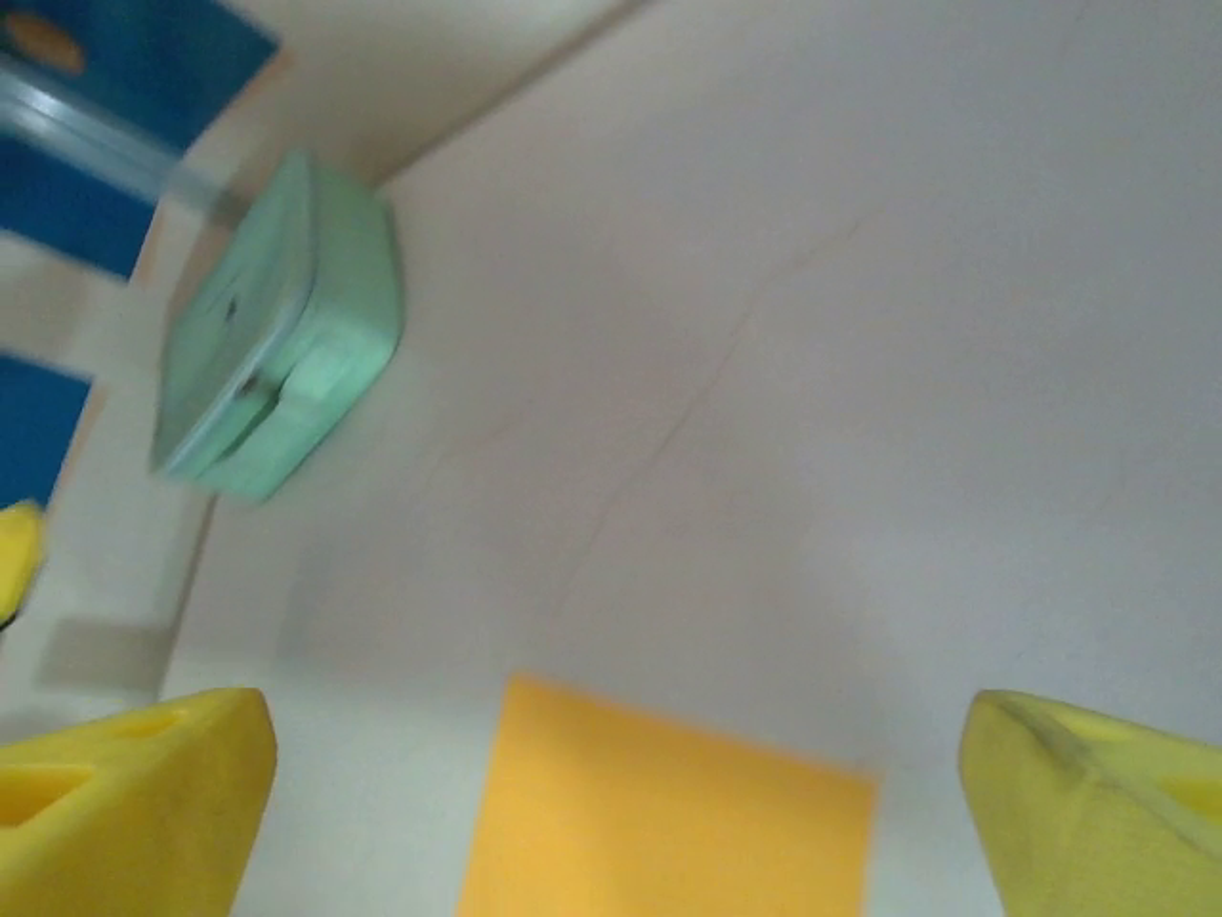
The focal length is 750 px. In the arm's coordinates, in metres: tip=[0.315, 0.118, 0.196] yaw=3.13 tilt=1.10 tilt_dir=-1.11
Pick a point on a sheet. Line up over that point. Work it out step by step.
Sheet: at (669, 824)
Going straight down, the gripper lands at: (1032, 780)
Error right in the picture: about -0.135 m
Error up in the picture: about -0.014 m
Picture right, in the arm's axes = (cos(yaw), sin(yaw)) = (cos(3.13), sin(3.13)) = (-1.000, 0.012)
Picture up, in the arm's axes = (-sin(yaw), cos(yaw)) = (-0.012, -1.000)
Move = error right * picture right + error up * picture up = -0.135 * (-1.000, 0.012) + (-0.014) * (-0.012, -1.000) = (0.135, 0.012) m
Target = tip + move = (0.315, 0.118) + (0.135, 0.012) = (0.450, 0.130) m
Length of the move = sqrt(0.135^2 + 0.012^2) = 0.136 m
Already lined up (within 0.02 m)? 0.136 >= 0.02, so no
